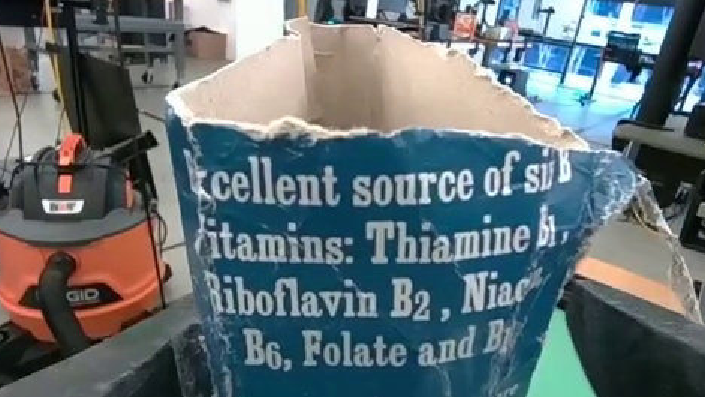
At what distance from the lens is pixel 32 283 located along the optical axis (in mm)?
1381

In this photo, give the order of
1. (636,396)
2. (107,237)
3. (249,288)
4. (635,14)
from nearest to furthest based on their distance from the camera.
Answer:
(249,288), (636,396), (107,237), (635,14)

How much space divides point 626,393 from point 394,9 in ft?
14.933

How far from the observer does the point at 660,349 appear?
0.249 ft

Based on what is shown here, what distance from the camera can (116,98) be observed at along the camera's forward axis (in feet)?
7.560

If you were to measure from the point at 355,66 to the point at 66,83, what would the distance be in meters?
2.630

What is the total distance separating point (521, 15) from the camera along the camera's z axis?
5087 mm

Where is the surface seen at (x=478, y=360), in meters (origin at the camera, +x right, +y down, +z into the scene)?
(0.017, 0.022, 0.064)

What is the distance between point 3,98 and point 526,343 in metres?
4.628

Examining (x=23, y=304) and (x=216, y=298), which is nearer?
(x=216, y=298)

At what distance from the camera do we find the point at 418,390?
63 millimetres

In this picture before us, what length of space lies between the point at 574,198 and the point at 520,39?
18.378ft

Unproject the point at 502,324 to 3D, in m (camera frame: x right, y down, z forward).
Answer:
(0.020, 0.017, 0.064)

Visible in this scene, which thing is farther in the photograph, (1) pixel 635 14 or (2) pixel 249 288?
(1) pixel 635 14

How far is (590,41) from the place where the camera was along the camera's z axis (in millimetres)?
4933

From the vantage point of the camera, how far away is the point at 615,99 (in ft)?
16.207

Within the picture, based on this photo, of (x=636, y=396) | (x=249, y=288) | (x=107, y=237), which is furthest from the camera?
(x=107, y=237)

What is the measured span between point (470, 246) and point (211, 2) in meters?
6.685

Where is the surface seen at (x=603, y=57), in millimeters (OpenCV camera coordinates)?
(2535, -1414, 4879)

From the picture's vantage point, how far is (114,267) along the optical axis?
1.440 meters

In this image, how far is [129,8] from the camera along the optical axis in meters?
4.394

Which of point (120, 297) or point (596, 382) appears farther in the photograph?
point (120, 297)
